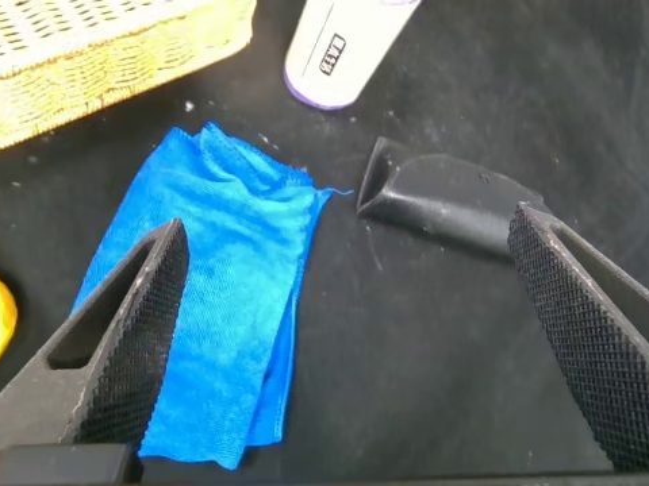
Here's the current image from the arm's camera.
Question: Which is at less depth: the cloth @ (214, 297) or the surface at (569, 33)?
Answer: The cloth @ (214, 297).

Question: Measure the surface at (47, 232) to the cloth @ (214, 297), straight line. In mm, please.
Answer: roughly 105 mm

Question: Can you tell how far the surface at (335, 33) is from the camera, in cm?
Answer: Depth: 26.8 cm.

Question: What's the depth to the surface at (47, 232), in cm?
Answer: It's about 24.6 cm away.

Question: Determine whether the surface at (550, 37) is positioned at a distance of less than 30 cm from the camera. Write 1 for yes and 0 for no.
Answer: 0

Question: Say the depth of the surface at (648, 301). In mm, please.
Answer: 88 mm.

